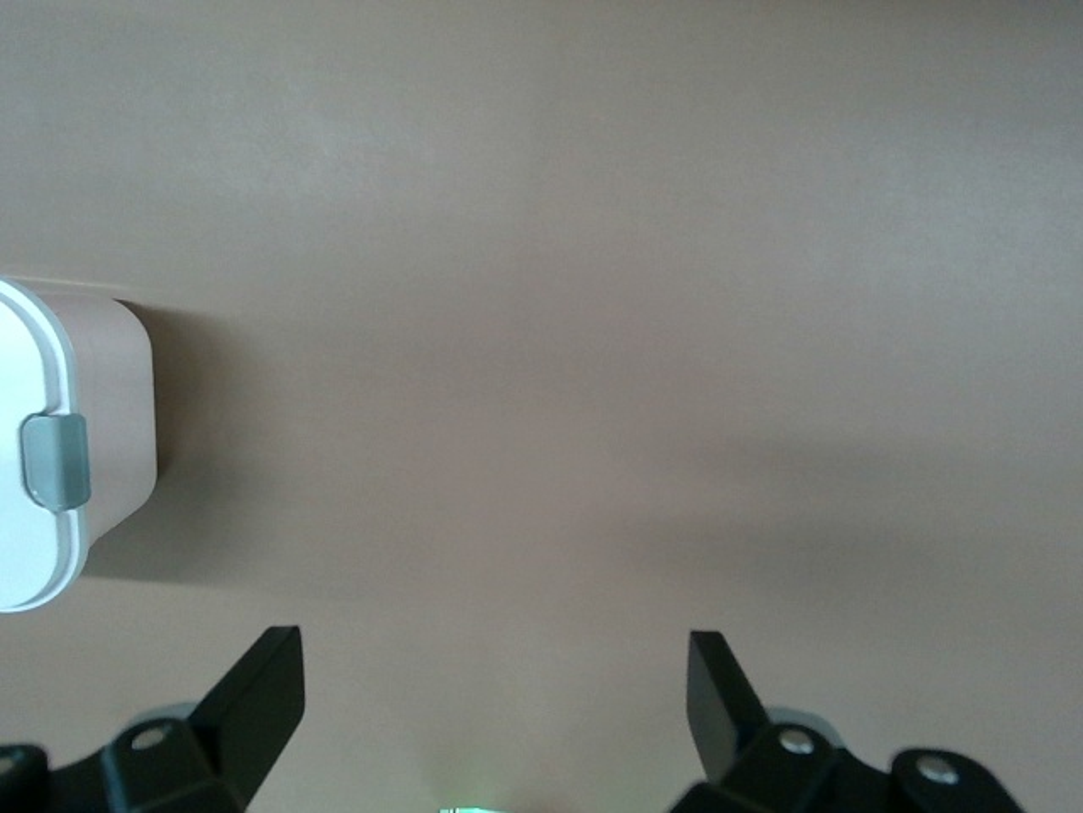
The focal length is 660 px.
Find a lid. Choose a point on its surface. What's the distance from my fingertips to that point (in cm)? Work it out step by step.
Where the fingertips would meet: at (502, 647), depth: about 16.4 cm
Lid: at (43, 427), depth: about 42.0 cm
Ahead = object depth - fingertip depth = 42.0 - 16.4 = 25.6 cm
Right of the fingertips: about -31.5 cm
Down from the fingertips: about -4.8 cm
Distance = sqrt(ahead^2 + right^2 + down^2) = sqrt(25.6^2 + (-31.5)^2 + (-4.8)^2) = 40.9 cm
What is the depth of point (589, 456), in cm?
58.1
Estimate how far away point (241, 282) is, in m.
0.553
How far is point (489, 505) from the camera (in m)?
0.592
